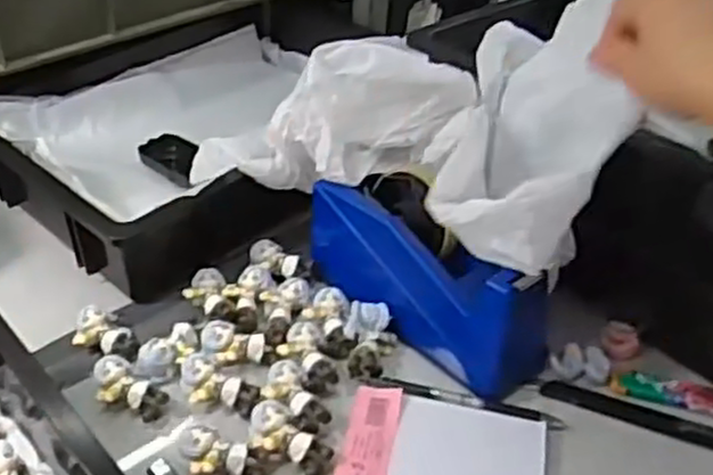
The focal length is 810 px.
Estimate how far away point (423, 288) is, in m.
0.579
